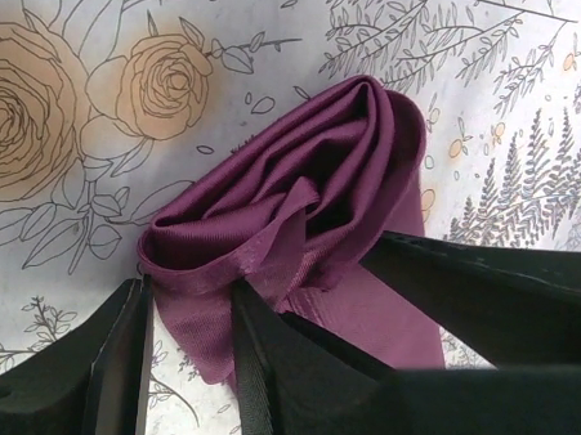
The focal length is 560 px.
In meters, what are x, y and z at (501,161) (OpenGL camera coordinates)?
(0.097, 0.026, -0.278)

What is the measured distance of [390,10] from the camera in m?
0.18

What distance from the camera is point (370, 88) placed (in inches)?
6.62

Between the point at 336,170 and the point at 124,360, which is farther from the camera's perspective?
the point at 336,170

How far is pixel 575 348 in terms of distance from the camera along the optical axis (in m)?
0.15

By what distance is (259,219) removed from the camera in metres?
0.14

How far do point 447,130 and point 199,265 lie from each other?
0.13 metres

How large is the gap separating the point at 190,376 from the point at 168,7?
0.12m

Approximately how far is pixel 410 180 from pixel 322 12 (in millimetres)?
55

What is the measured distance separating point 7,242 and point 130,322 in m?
0.04

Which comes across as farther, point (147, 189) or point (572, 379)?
point (147, 189)

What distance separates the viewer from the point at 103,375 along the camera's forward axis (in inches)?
3.03

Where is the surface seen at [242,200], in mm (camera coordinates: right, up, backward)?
(-14, 5, -154)

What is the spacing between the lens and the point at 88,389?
0.234 feet

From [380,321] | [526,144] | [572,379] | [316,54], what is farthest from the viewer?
[526,144]

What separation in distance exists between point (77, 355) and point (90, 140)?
0.187 ft

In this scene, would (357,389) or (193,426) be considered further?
(193,426)

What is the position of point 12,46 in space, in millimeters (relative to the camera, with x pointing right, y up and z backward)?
(-56, 34, -103)

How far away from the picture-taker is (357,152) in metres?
0.16

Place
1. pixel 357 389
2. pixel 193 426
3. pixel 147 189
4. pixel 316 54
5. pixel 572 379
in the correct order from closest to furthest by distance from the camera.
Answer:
pixel 572 379 < pixel 357 389 < pixel 147 189 < pixel 316 54 < pixel 193 426

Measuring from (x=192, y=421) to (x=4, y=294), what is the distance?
0.305ft

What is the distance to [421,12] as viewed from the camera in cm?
19.2

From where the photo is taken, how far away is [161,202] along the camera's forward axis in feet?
0.48
